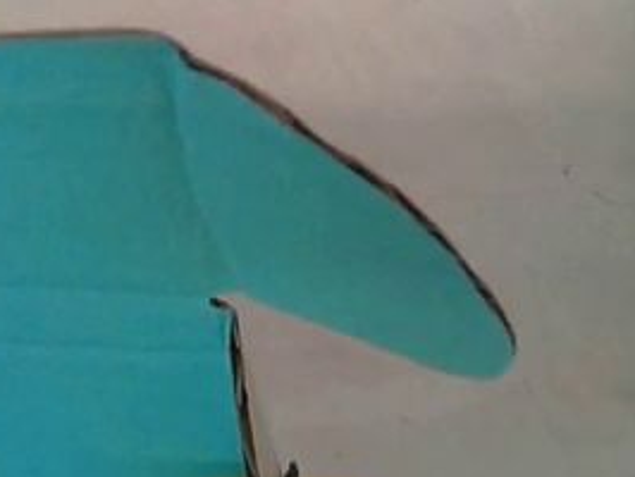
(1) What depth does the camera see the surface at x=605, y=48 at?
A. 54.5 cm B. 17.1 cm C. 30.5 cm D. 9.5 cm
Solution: C
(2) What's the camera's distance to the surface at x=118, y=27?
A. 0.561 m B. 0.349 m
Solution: B
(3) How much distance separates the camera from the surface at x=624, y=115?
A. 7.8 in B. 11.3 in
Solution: B
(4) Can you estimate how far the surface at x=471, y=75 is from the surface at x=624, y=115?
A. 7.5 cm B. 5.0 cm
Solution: B
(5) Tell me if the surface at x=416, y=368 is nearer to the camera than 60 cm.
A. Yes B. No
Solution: A
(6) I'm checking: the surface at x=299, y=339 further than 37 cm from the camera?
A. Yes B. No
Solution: B
